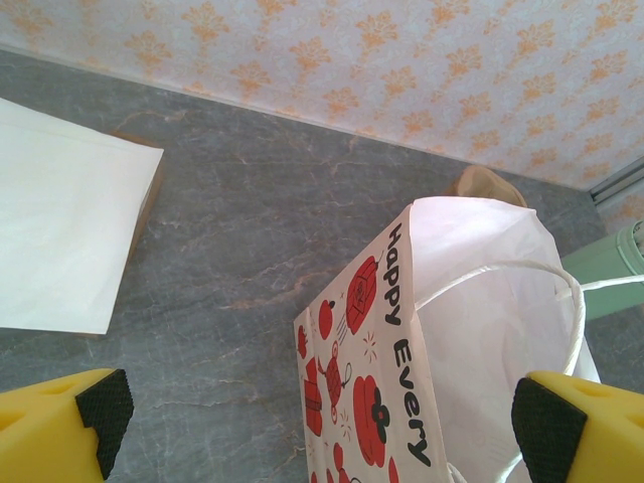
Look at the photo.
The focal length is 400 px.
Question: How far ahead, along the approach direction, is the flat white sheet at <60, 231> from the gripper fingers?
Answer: 26cm

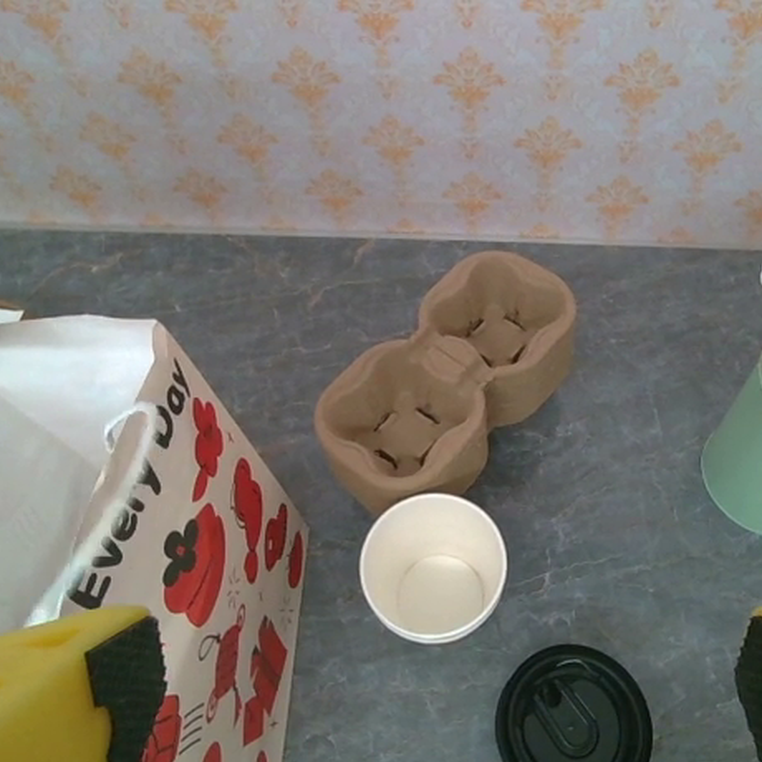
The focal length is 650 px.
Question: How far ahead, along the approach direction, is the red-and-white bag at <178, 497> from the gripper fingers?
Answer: 18cm

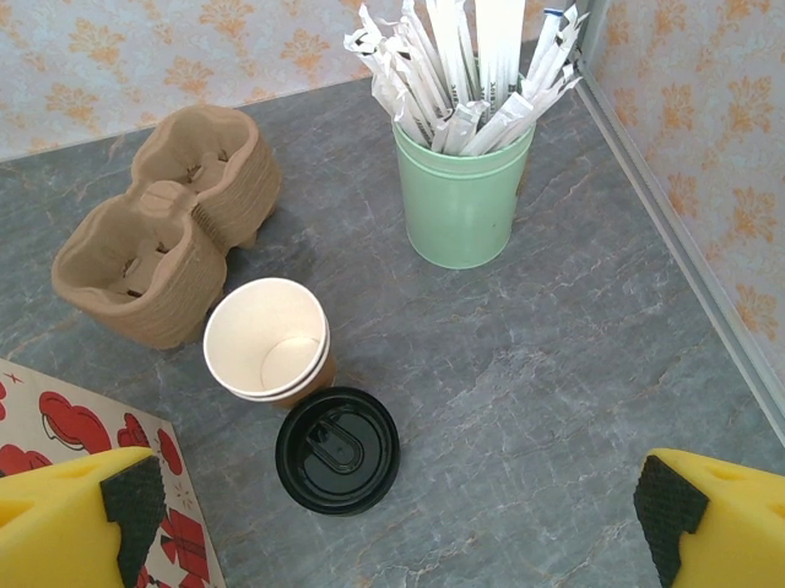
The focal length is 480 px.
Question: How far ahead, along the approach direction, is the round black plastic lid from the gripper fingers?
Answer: 20cm

